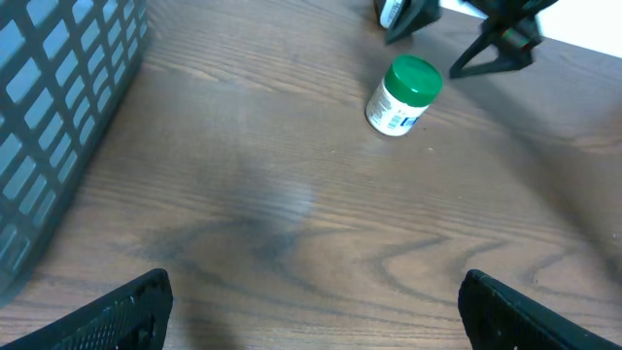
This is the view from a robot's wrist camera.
* **closer one (pixel 532,71, pixel 233,118):** pixel 233,118
* **pixel 449,99 depth value:** 50.3 centimetres
* **range to pixel 12,206:** 18.2 centimetres
